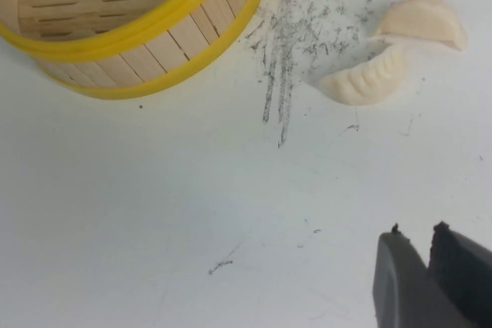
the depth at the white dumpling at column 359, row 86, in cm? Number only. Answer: 28.2
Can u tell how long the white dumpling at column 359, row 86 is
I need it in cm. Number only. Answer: 4.9
